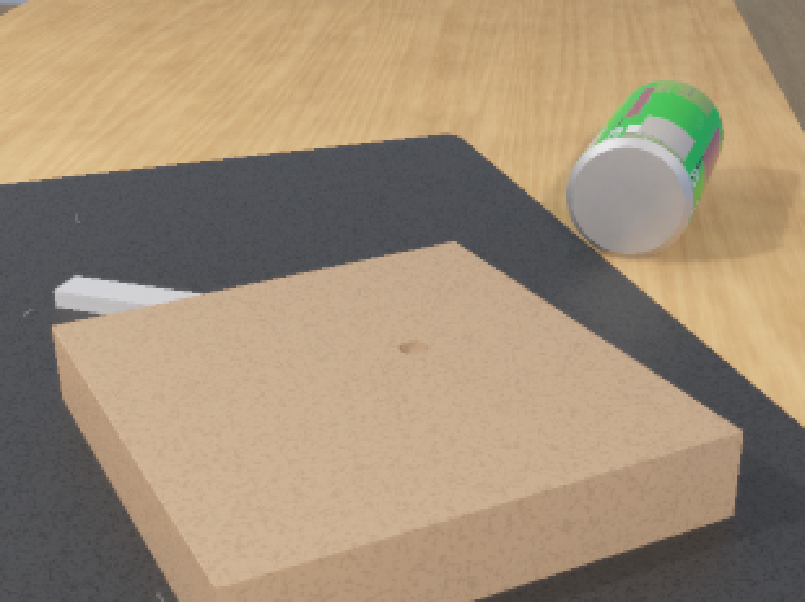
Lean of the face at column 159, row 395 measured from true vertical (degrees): 90
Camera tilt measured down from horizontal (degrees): 24
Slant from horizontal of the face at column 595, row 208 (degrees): 90
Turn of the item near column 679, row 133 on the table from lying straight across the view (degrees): 70
